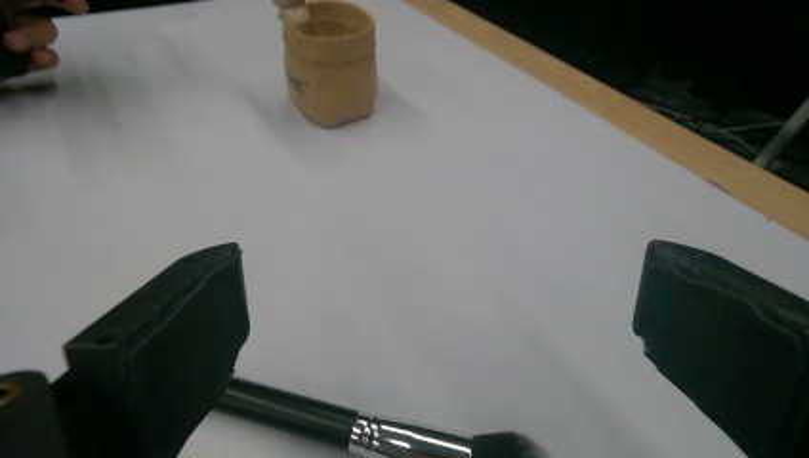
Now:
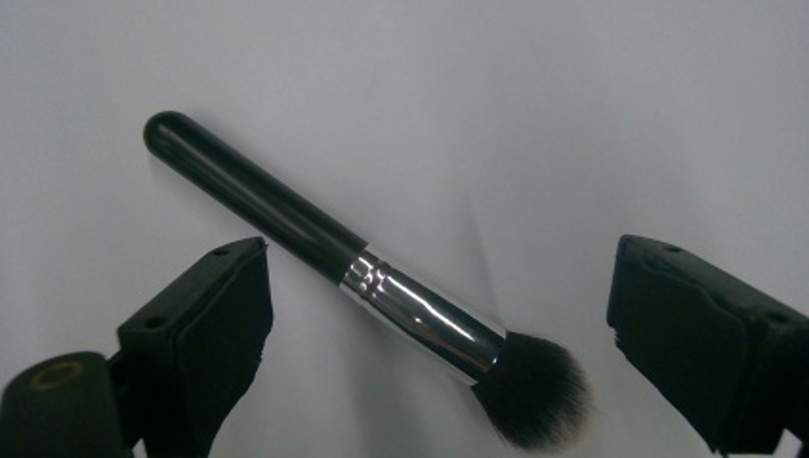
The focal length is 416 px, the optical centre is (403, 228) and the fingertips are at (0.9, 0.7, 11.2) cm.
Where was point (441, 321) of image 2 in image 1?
[424, 442]
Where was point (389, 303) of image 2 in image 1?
[385, 444]
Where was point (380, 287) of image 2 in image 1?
[376, 434]
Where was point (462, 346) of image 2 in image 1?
[443, 454]
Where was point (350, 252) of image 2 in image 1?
[349, 419]
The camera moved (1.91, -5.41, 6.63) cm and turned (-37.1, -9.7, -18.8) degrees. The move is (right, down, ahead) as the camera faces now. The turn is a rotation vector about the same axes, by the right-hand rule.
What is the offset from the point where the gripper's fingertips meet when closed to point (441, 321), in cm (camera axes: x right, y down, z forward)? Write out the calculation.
Match in image 1: (424, 442)
Lens distortion: small
Corrected for the turn = (424, 442) rotated by (37.1, 9.7, 18.8) degrees = (470, 168)
Parallax in y = 168 - 321 = -153 px
Pixels from centre = 168 - 228 = -60 px
Depth = (focal length * move down - pixels from centre * move ahead) / parallax = (416 * (-5.41) - (-60) * 6.63) / (-153) = (-2250.56 - (-397.8)) / (-153) = -1852.76 / (-153) = 12.1 cm
Right of the camera = (x - centre x) * depth / focal length = (441 - 403) * 12.1 / 416 = 1.1 cm
Down from the camera = (y - centre y) * depth / focal length = (321 - 228) * 12.1 / 416 = 2.7 cm
From the fingertips = (right, down, depth) - fingertips = (1.1, 2.7, 12.1) - (0.9, 0.7, 11.2) = (0.2, 2.0, 0.9) cm
If I closed now, would that point be between the fingertips? no
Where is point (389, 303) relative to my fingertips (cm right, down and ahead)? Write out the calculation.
Match in image 1: (385, 444)
Lens distortion: small
Corrected for the turn = (385, 444) rotated by (37.1, 9.7, 18.8) degrees = (436, 157)
Parallax in y = 157 - 303 = -146 px
Pixels from centre = 157 - 228 = -71 px
Depth = (focal length * move down - pixels from centre * move ahead) / parallax = (416 * (-5.41) - (-71) * 6.63) / (-146) = (-2250.56 - (-470.73)) / (-146) = -1779.83 / (-146) = 12.2 cm
Right of the camera = (x - centre x) * depth / focal length = (389 - 403) * 12.2 / 416 = -0.4 cm
Down from the camera = (y - centre y) * depth / focal length = (303 - 228) * 12.2 / 416 = 2.2 cm
From the fingertips = (right, down, depth) - fingertips = (-0.4, 2.2, 12.2) - (0.9, 0.7, 11.2) = (-1.3, 1.5, 1.0) cm
If I closed now, would that point be between the fingertips? maybe
